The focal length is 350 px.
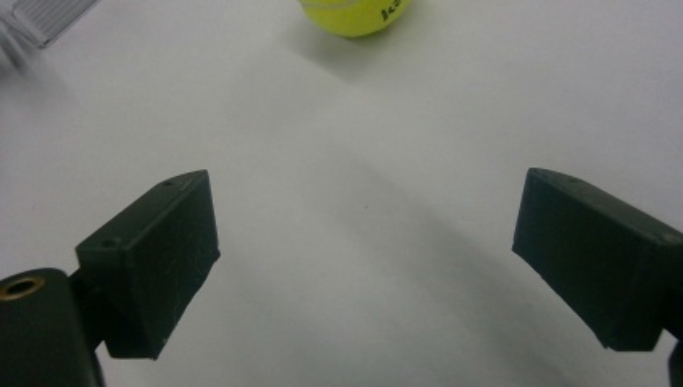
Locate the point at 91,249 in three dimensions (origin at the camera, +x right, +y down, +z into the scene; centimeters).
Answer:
(-4.4, 1.0, 6.1)

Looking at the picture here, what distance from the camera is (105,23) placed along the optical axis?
0.28 metres

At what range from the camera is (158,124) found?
0.21 m

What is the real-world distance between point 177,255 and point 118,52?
0.825 feet

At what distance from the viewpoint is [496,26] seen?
17.5cm

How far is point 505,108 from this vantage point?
0.16m

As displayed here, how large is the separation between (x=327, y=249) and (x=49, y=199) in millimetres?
185

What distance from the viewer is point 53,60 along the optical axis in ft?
0.91

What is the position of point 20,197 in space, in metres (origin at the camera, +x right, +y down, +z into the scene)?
(-0.204, 0.003, 0.221)

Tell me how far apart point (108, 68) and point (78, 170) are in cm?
8.4

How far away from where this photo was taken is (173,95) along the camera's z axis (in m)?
0.22

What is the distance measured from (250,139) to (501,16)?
144 millimetres

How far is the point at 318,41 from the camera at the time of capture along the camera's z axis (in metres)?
0.20

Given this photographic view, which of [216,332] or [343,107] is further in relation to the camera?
[343,107]

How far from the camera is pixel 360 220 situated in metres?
0.15

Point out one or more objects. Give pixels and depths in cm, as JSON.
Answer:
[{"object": "ball", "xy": [355, 16], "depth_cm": 16.5}]

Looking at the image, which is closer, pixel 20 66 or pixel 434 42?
pixel 434 42
